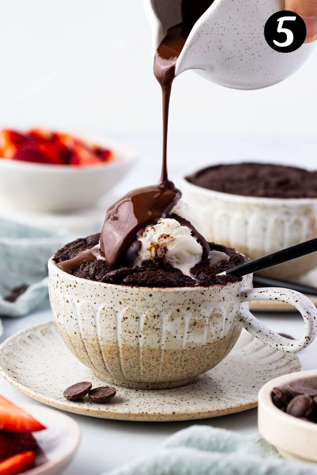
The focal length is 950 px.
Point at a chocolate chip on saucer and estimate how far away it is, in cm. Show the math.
Position in the image: (77, 391)
Endpoints: (64, 397), (92, 384)
Span in pixels = sqrt((92 - 64)^2 + (397 - 384)^2) = 31 px
True span: about 1.7 cm
Distance = focal length * true span / span in pixels = 950 * 1.7 / 31 = 52.1 cm
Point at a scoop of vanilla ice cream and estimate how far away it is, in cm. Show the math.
Position in the image: (169, 245)
Endpoints: (138, 235), (202, 255)
Span in pixels = sqrt((202 - 138)^2 + (255 - 235)^2) = 67 px
True span: about 3.8 cm
Distance = focal length * true span / span in pixels = 950 * 3.8 / 67 = 53.9 cm
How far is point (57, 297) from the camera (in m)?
0.54
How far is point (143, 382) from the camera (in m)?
0.54
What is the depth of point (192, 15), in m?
0.61
